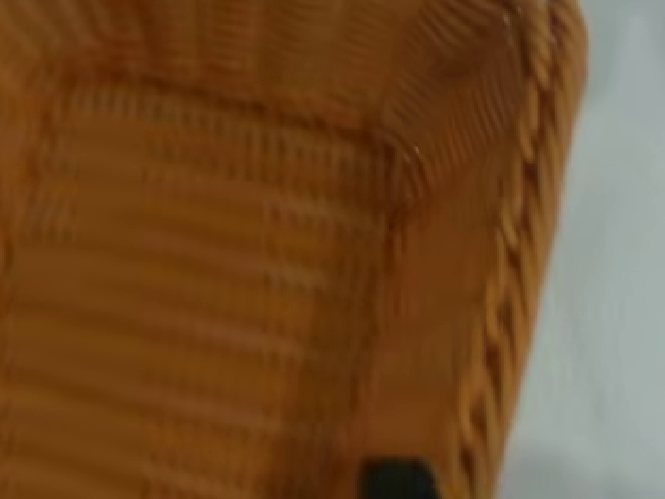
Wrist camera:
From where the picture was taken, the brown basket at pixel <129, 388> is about 15.2in away.
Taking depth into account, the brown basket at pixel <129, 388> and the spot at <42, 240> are 2.4in apart.
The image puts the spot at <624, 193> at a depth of 16.0in.
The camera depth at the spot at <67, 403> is 15.1in.
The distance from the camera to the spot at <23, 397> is 15.1in.
